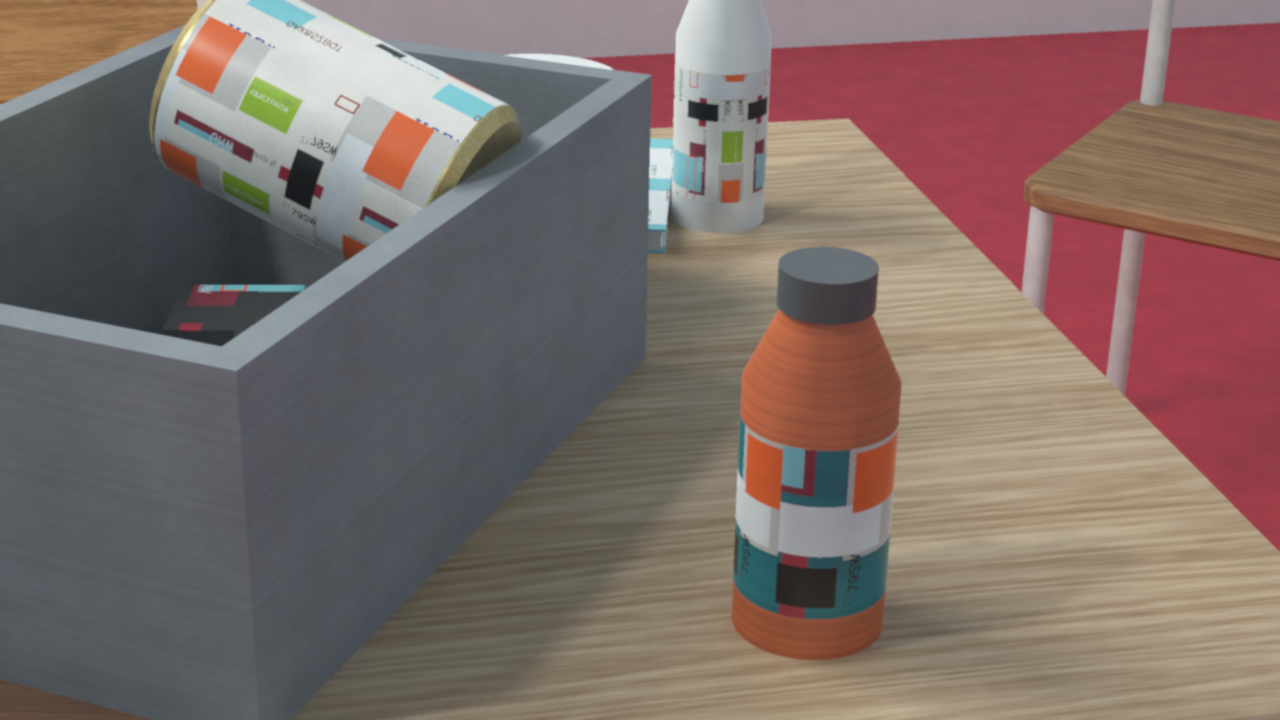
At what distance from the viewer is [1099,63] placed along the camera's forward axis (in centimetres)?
453.1

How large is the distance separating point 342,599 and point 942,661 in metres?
0.187

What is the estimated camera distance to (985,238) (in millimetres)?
3551

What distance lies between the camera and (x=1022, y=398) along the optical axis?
32.74 inches

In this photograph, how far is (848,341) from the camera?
0.620 m

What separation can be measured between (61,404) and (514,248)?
0.183 m

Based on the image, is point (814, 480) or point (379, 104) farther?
point (379, 104)

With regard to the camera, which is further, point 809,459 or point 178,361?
point 809,459

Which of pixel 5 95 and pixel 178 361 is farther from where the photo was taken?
pixel 5 95

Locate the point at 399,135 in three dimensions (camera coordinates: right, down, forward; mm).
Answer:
(-79, -74, 690)

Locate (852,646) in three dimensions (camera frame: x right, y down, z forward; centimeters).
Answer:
(6.7, 9.0, 65.6)

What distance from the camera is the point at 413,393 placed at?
2.160 feet

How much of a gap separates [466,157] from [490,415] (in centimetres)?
9.1

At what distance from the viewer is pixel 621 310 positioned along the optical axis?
2.698 ft

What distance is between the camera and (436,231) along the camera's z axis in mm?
654

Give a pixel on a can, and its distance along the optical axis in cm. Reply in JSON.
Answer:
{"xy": [317, 122], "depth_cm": 69.3}

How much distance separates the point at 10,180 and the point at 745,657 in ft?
1.047

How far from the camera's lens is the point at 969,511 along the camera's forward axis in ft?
2.444
